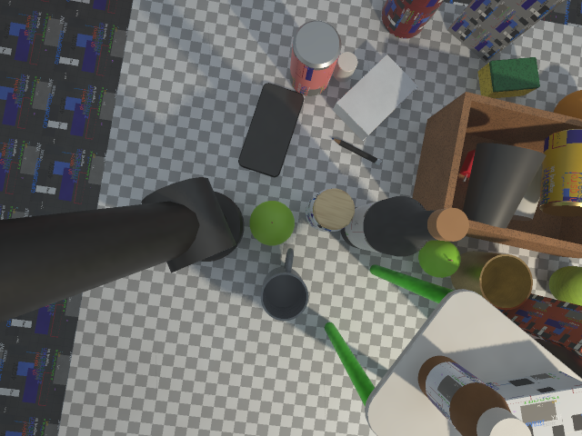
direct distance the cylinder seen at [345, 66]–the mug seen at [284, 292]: 407 mm
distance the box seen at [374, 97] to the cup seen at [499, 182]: 243 mm
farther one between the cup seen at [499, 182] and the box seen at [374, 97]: The box
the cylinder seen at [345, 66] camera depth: 553 mm
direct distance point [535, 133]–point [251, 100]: 491 mm
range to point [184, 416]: 556 mm
